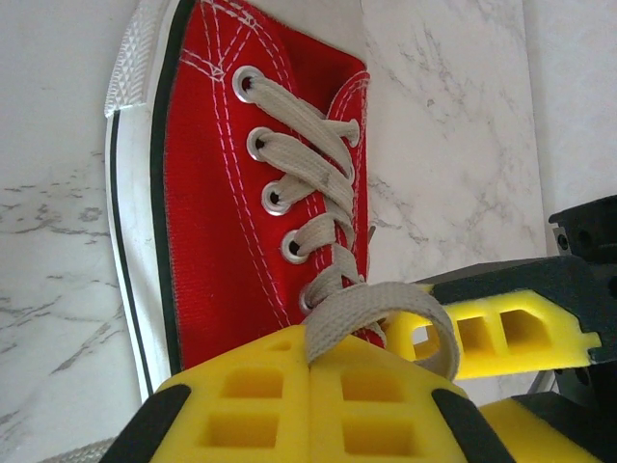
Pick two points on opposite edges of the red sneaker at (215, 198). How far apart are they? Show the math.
Actual size ≈ 8.5 cm
Edge pixels: (109, 198), (366, 198)
Size in the image = 366 − 109 = 257 px
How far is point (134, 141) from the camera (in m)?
0.09
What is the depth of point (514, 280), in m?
0.10
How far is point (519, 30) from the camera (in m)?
0.56
